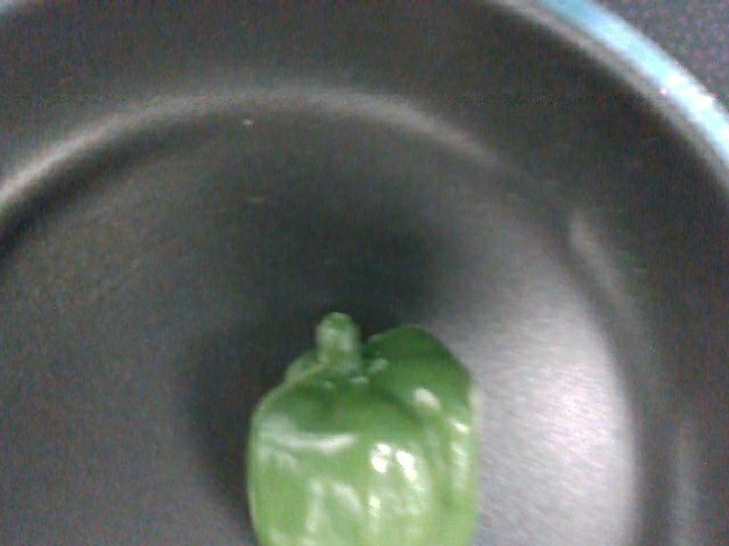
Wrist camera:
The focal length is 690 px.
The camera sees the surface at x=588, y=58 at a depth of 13 cm.
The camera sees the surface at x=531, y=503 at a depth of 17 cm.
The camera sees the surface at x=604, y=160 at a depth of 14 cm.
